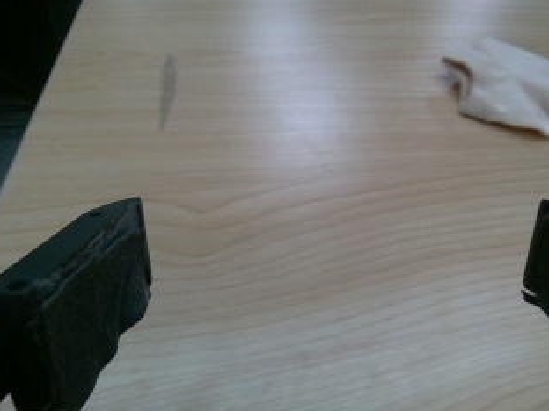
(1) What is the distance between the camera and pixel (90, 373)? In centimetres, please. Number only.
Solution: 6.9
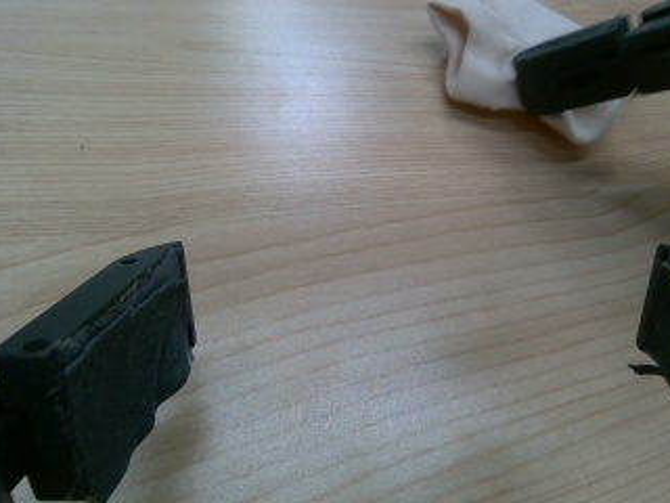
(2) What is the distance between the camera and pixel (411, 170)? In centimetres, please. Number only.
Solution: 16.2
